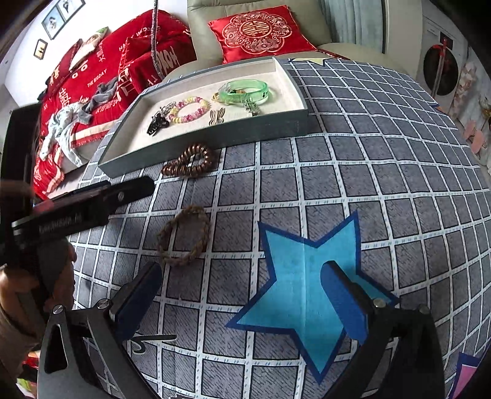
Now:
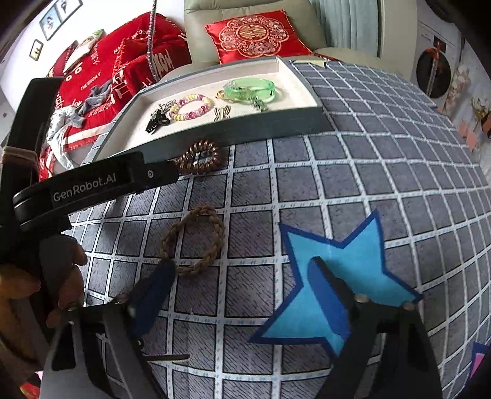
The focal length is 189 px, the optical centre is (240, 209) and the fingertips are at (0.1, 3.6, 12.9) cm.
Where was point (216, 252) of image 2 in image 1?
[202, 246]
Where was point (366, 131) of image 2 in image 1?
[356, 131]
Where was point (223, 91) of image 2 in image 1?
[218, 94]
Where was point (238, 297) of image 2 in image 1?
[219, 286]
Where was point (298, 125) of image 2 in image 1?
[285, 128]
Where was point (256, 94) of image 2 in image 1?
[249, 96]
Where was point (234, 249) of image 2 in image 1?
[218, 244]
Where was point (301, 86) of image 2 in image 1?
[292, 88]
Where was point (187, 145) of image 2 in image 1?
[182, 149]
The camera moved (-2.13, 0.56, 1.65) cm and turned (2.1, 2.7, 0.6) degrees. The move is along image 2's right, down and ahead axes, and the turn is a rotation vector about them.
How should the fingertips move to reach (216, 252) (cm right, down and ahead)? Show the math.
Match in image 1: (202, 246)
Lens distortion: small
Corrected for the turn = (202, 246) rotated by (-2.1, -2.7, -0.6) degrees = (193, 254)
Shift in x = 193 - 216 = -23 px
Pixels from centre = 193 - 240 = -47 px
Depth = (focal length × move right - pixels from centre × move ahead) / shift = (189 × (-2.13) - (-47) × 1.65) / (-23) = (-402.57 - (-77.55)) / (-23) = -325.02 / (-23) = 14.1 cm
Right of the camera = (x - centre x) × depth / focal length = (216 - 240) × 14.1 / 189 = -1.8 cm
Down from the camera = (y - centre y) × depth / focal length = (252 - 209) × 14.1 / 189 = 3.2 cm
Offset = (right, down, depth) - fingertips = (-1.8, 3.2, 14.1) - (0.1, 3.6, 12.9) = (-1.9, -0.4, 1.2) cm
Would closing now pinch that exact spot? maybe
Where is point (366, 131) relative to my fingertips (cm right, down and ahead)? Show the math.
Match in image 1: (356, 131)
Lens distortion: too large to triangulate
Depth ≈ 17.3 cm
Right of the camera ≈ 14.9 cm
Down from the camera ≈ -9.3 cm
Offset = (right, down, depth) - fingertips = (14.9, -9.3, 17.3) - (0.1, 3.6, 12.9) = (14.8, -12.9, 4.4) cm
Would closing now pinch that exact spot? no
